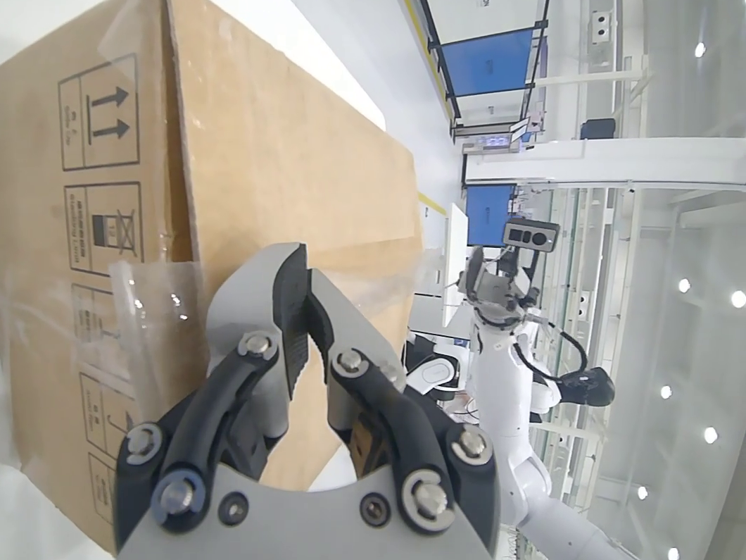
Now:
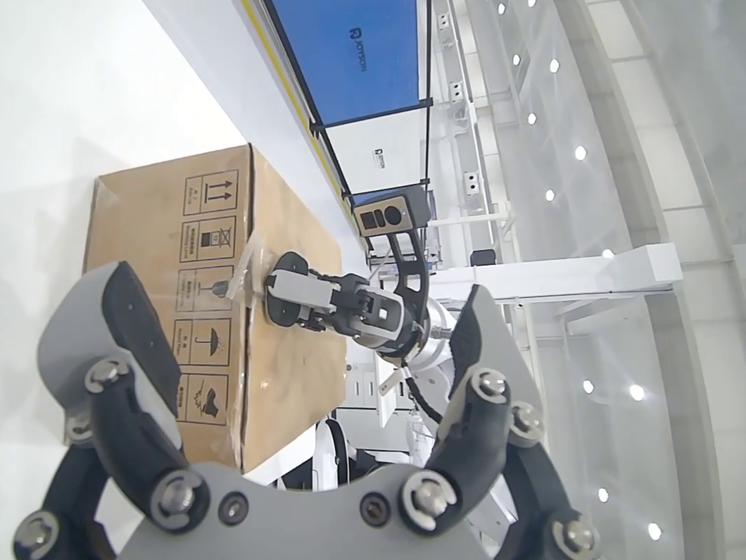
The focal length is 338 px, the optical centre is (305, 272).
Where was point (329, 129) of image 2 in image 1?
out of view
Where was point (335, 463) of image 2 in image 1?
hidden
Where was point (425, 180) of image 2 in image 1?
[542, 23]
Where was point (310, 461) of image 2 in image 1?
hidden
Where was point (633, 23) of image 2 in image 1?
out of view
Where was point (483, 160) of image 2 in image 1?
out of view
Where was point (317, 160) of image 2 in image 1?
out of view
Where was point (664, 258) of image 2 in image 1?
out of view
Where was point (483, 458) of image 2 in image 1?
on the gripper
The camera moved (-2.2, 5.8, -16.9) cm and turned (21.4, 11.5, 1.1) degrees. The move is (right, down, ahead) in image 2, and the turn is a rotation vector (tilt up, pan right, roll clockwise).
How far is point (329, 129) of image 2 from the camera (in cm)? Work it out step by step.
Match in image 1: out of view, so can't triangulate
Estimated depth ≈ 336.0 cm
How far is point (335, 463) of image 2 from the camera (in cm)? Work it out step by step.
Match in image 1: hidden, so can't triangulate
Estimated depth ≈ 199.0 cm
